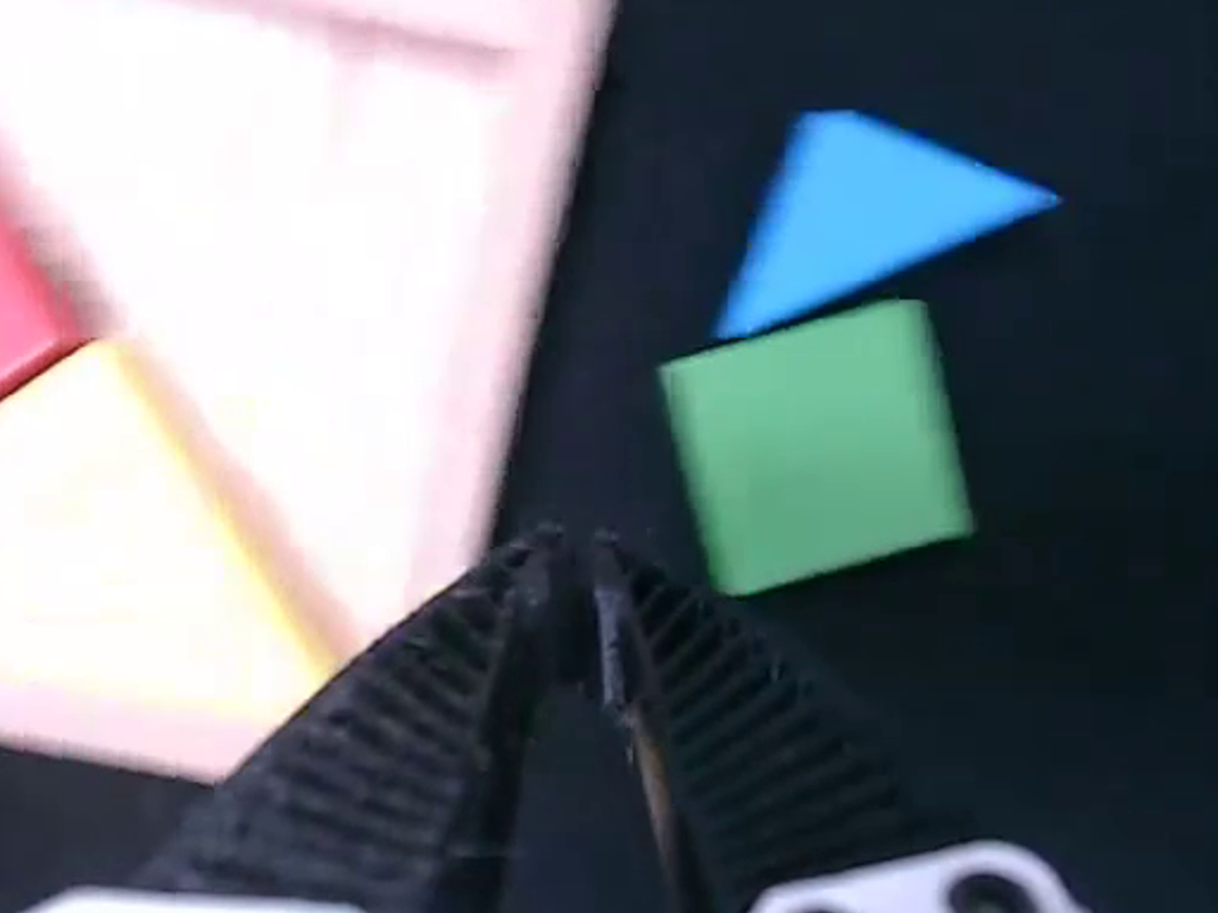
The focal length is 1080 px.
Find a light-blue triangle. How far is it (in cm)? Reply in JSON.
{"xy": [871, 212], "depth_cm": 15.5}
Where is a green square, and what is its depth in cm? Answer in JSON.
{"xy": [819, 441], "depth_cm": 15.8}
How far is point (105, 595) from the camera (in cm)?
16.5
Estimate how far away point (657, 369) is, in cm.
16.4
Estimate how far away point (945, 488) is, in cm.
15.9
